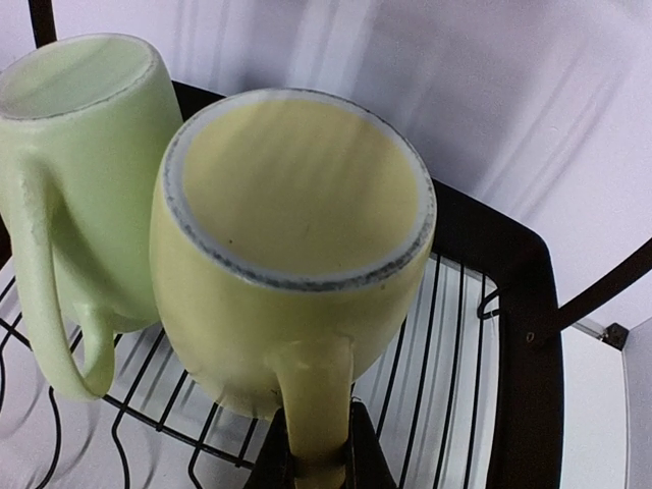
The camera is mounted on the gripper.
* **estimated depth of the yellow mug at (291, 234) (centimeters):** 6.4
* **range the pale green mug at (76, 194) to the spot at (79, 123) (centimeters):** 1.9
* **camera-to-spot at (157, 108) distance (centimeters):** 8.9
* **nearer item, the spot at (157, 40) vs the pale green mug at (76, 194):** pale green mug at (76, 194)
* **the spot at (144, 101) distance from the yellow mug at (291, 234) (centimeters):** 6.1
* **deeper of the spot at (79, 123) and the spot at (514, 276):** spot at (514, 276)
